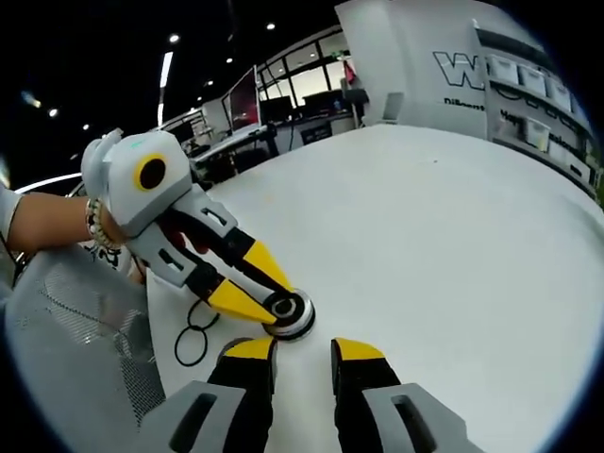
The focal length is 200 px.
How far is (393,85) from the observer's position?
4.972 feet

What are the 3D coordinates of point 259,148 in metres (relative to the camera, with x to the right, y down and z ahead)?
(-0.541, -1.122, 2.173)

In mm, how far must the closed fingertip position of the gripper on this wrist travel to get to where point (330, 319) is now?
29

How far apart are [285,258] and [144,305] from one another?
232mm

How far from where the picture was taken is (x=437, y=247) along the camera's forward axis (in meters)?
0.177

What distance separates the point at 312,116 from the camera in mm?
1903

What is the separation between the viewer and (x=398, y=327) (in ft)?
0.421

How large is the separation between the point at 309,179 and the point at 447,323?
1.159 ft

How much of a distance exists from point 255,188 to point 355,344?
0.412 metres

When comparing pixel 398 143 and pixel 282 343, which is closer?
pixel 282 343

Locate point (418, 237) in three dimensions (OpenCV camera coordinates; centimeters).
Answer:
(12.7, -0.5, 19.6)

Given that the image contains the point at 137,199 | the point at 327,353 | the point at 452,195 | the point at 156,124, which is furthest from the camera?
the point at 156,124

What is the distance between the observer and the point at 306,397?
103 millimetres

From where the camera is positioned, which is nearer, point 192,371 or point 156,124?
point 192,371

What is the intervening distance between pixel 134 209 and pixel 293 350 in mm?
153

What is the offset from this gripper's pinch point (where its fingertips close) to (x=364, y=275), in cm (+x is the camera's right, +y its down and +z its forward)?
(5.2, -3.1, 5.1)

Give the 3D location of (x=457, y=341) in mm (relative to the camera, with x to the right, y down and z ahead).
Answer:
(113, 73, 101)

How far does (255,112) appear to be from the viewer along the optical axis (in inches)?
21.97

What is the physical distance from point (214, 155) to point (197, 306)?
519 mm

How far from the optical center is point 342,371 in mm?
69

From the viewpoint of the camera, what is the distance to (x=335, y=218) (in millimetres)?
260

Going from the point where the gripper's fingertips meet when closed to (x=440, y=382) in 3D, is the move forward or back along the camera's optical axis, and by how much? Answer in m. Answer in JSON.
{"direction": "back", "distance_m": 0.042}

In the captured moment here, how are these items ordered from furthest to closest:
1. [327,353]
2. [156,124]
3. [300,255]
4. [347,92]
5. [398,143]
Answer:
1. [156,124]
2. [347,92]
3. [398,143]
4. [300,255]
5. [327,353]

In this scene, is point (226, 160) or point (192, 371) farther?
point (226, 160)

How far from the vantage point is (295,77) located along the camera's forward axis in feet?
9.298

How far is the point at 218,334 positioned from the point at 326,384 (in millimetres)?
105

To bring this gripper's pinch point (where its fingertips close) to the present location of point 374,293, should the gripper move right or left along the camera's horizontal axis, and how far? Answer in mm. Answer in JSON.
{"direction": "right", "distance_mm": 55}
